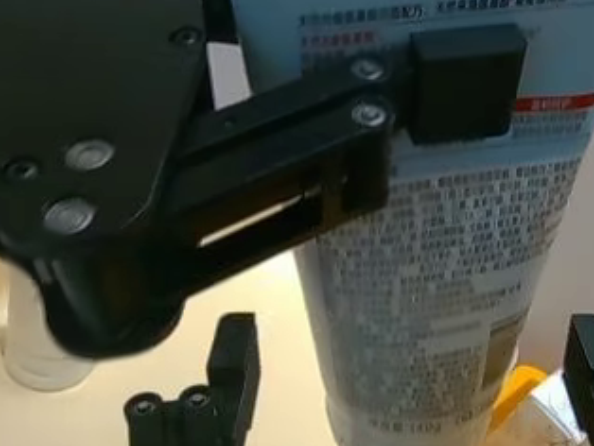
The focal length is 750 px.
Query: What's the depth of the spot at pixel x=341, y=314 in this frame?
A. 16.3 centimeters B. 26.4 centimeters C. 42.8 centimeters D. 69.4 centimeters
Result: A. 16.3 centimeters
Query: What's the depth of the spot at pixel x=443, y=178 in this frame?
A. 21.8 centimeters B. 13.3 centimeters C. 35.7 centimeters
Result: B. 13.3 centimeters
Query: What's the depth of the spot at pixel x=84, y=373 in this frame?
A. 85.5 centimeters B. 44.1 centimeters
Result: B. 44.1 centimeters
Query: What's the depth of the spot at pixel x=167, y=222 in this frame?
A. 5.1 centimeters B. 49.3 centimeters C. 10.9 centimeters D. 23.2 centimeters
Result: C. 10.9 centimeters
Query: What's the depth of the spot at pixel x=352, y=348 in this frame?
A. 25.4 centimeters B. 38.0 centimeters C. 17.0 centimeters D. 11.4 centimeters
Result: C. 17.0 centimeters
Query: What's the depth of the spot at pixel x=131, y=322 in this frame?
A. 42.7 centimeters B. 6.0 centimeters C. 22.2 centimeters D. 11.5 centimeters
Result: D. 11.5 centimeters
